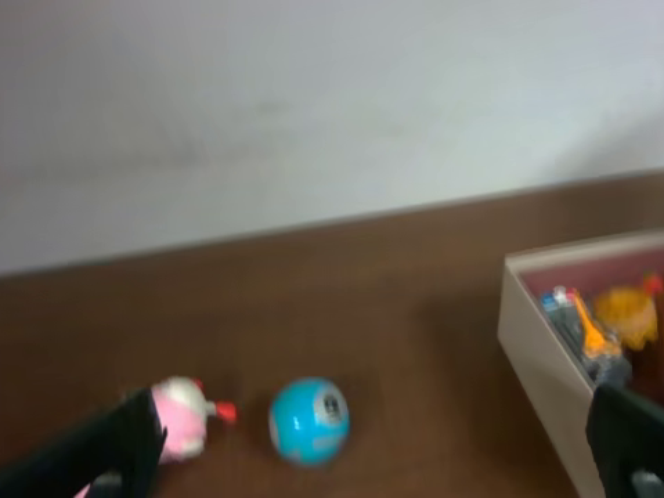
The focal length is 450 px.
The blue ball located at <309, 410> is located 24.0 cm from the end effector's fingertips.
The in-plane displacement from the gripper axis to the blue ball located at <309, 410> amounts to 4.9 cm left and 16.9 cm down.
